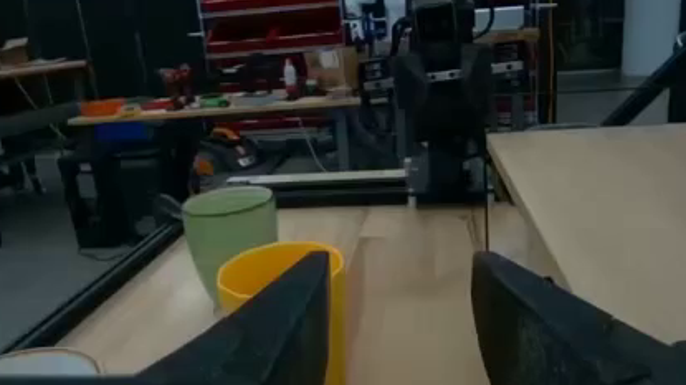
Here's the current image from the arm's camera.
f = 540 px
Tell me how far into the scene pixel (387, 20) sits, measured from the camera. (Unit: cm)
around 183.2 centimetres
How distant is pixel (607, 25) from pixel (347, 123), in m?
around 2.480 metres
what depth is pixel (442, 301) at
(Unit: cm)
around 48.1 centimetres
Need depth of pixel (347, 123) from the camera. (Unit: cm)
around 249.8 centimetres
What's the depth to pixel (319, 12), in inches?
around 113.2 inches
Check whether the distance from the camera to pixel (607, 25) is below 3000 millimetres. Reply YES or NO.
NO
